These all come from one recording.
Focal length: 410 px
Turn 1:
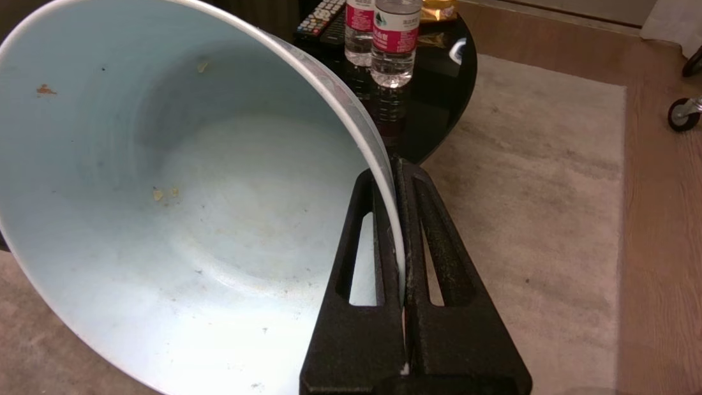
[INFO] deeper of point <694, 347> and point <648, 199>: point <648, 199>
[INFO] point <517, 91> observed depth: 1360 mm
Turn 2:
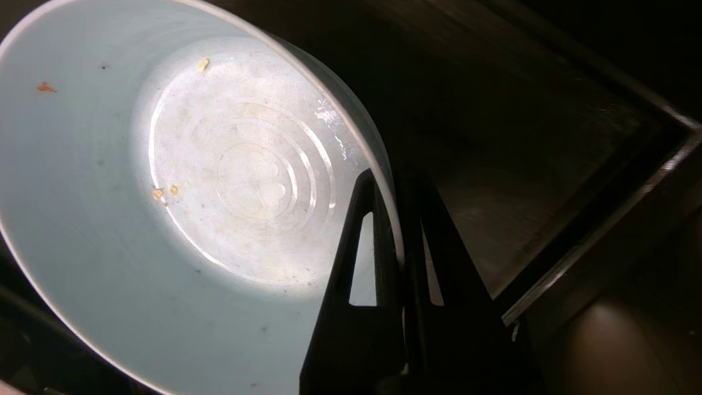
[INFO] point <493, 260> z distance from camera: 193 mm
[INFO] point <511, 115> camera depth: 173 mm
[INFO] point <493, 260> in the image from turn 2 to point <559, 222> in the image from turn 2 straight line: 33 mm
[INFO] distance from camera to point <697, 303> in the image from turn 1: 869 mm
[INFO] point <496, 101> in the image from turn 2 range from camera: 173 mm
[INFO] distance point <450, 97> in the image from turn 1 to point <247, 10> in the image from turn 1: 457 mm
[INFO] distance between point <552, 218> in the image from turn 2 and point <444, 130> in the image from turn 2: 64 mm
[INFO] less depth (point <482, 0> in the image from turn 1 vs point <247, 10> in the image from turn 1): point <247, 10> in the image from turn 1
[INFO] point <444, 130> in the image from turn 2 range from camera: 175 mm
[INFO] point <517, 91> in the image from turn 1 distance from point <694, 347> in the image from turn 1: 868 mm
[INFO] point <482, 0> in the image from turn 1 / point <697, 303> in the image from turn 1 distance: 1479 mm
